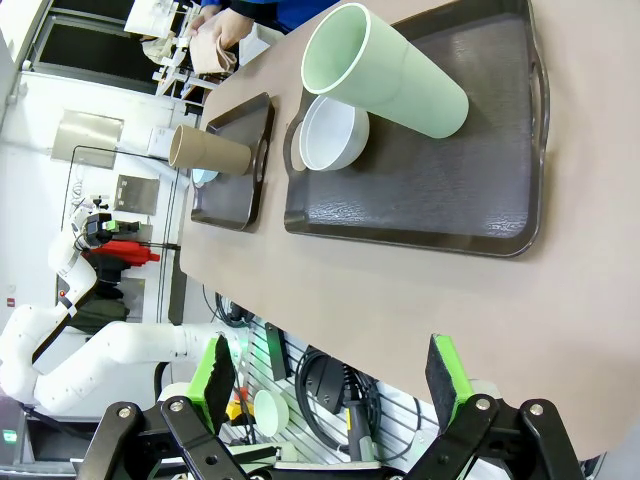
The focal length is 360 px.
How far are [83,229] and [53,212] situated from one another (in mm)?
3255

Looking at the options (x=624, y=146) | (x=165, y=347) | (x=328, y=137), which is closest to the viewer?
(x=624, y=146)

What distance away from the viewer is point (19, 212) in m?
2.925

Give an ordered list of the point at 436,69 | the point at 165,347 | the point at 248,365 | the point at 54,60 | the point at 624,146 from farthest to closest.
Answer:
the point at 54,60 → the point at 248,365 → the point at 165,347 → the point at 436,69 → the point at 624,146

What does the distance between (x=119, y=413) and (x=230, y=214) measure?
0.743 meters

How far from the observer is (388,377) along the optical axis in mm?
401

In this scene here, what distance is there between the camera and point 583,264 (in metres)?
0.244

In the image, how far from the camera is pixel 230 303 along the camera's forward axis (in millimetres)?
1050

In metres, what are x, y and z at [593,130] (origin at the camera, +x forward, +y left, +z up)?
(0.238, -0.232, 0.101)

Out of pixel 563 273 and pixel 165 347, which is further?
pixel 165 347

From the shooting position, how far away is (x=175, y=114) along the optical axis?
3.943 metres

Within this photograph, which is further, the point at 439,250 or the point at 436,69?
the point at 439,250

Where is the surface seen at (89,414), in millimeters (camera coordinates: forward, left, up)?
(3531, 2935, -2082)

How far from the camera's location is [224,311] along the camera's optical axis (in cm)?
105.6

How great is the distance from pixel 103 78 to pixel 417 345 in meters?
4.508

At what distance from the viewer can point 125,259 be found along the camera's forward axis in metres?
3.552

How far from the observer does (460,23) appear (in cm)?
34.9

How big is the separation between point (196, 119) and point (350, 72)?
4422 millimetres

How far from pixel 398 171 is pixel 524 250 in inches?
7.55

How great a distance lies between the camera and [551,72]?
0.269m

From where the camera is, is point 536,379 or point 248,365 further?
point 248,365

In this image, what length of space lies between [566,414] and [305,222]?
1.423 feet

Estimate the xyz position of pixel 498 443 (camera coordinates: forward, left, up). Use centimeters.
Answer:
(8.8, -5.2, -5.8)
